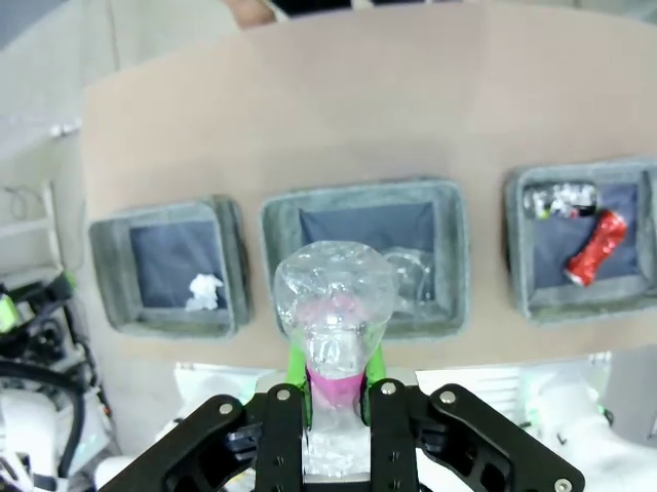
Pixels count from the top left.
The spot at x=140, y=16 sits 148.0 cm from the camera.
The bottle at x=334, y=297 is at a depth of 12.2 cm.
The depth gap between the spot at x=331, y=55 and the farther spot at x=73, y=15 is 104.0 cm.
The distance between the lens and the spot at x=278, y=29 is 53.6 cm.
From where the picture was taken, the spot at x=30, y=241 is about 182.8 cm away.
